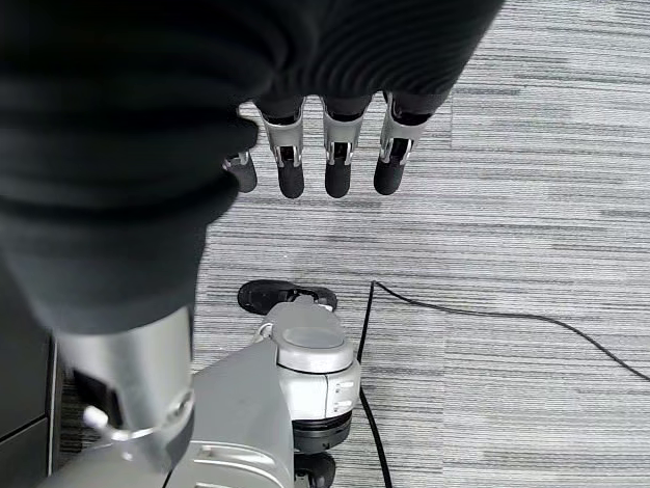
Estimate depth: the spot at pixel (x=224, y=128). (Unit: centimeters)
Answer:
Approximately 6.5 centimeters.
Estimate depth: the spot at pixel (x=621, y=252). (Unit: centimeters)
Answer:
Approximately 63.8 centimeters.
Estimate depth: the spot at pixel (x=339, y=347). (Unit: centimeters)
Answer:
Approximately 31.0 centimeters.
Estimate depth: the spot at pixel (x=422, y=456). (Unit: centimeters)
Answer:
Approximately 59.0 centimeters.
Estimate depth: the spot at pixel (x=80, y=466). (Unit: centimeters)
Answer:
Approximately 14.1 centimeters.
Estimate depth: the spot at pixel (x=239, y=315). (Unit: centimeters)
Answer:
Approximately 60.9 centimeters.
